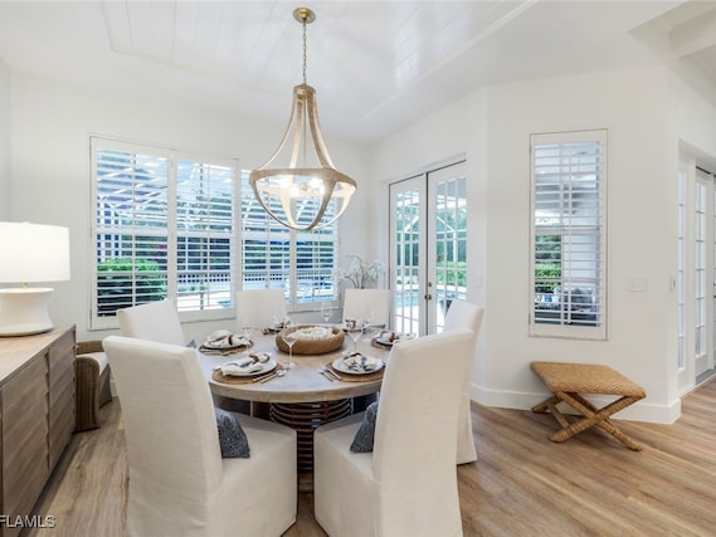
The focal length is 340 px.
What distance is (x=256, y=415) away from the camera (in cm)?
230

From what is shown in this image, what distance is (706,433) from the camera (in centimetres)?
244

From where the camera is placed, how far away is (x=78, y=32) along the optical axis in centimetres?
244

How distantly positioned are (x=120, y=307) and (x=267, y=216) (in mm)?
1690

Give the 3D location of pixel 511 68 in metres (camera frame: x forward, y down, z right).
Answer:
(2.69, -1.60, 1.23)

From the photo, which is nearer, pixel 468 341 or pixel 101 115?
pixel 468 341

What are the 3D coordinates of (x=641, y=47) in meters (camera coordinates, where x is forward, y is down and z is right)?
(2.38, -1.59, 2.04)

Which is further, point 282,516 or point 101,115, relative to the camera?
point 101,115

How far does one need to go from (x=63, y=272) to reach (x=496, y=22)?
10.5 feet

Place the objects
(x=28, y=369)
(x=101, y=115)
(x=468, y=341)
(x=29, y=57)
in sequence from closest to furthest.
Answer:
(x=468, y=341)
(x=28, y=369)
(x=29, y=57)
(x=101, y=115)

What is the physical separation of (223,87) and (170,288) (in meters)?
1.99

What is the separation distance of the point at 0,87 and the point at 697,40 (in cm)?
529

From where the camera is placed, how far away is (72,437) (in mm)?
2549

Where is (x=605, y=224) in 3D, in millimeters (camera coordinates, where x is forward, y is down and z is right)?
(2718, -360, 2028)

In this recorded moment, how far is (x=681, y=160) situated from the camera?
3.08 metres

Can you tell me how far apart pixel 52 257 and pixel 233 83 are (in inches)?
78.0

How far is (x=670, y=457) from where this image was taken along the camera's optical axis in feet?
7.11

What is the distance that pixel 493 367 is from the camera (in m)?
2.98

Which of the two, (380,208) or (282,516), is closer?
(282,516)

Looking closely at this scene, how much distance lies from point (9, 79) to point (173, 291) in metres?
2.11

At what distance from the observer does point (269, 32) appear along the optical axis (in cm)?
236

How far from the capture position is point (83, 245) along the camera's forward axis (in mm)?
3183

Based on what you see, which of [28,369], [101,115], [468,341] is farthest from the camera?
[101,115]
